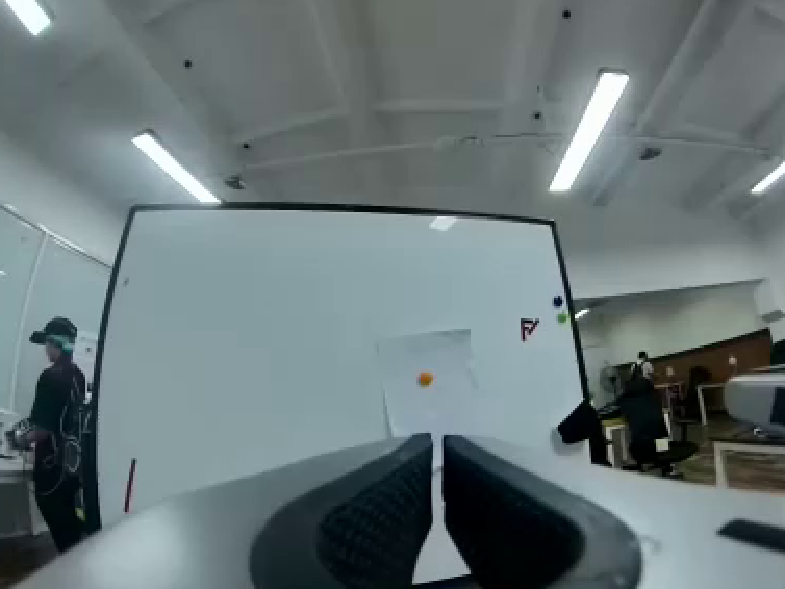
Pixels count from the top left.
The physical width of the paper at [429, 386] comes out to 9 in.
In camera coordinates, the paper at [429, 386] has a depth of 27 in.
